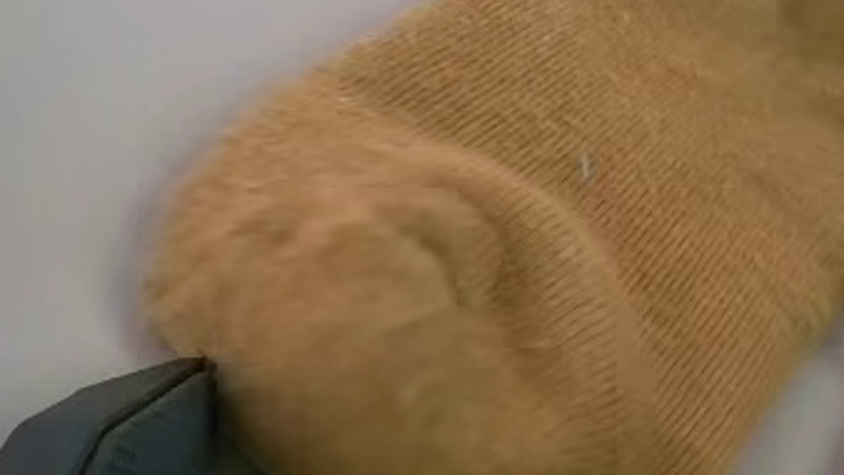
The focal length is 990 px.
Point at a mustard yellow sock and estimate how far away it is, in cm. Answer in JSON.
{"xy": [503, 271], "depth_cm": 10.5}
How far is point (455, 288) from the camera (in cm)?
9.8
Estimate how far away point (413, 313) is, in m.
0.094
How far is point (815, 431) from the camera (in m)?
0.138
